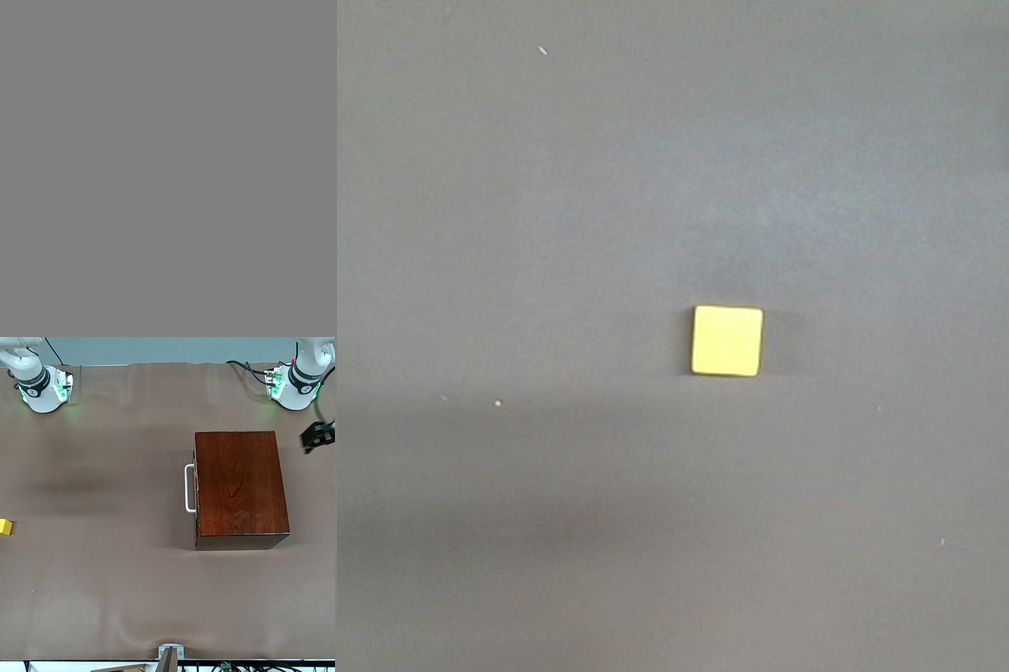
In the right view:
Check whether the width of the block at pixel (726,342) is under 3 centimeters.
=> no
